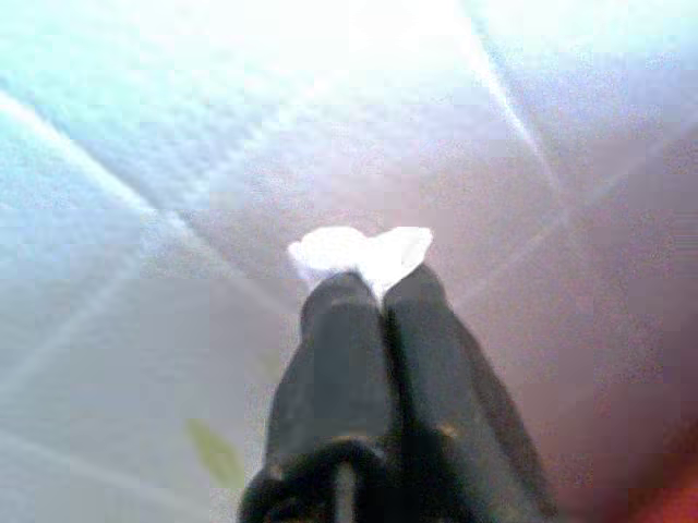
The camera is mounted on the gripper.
In camera coordinates, the spot at pixel 133,85 has a depth of 11.6 cm.
Relative to the camera, the spot at pixel 328,119 sits at a depth of 13.4 cm.
The distance of the spot at pixel 62,352 from the spot at pixel 193,193 is about 7.8 cm.
Measured from the camera, the spot at pixel 254,268 is 15.3 cm away.
From where the picture was taken, the spot at pixel 193,193 is about 13.5 cm away.
The depth of the spot at pixel 62,352 is 15.5 cm.
